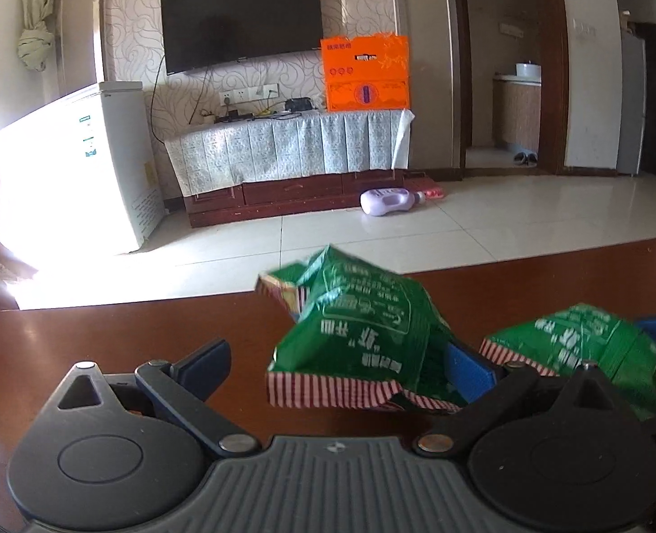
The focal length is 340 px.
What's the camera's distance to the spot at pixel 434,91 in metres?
1.81
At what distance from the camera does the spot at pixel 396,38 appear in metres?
1.27
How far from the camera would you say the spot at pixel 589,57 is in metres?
1.70
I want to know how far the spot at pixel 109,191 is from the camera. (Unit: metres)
1.32
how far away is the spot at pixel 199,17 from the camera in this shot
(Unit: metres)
1.41
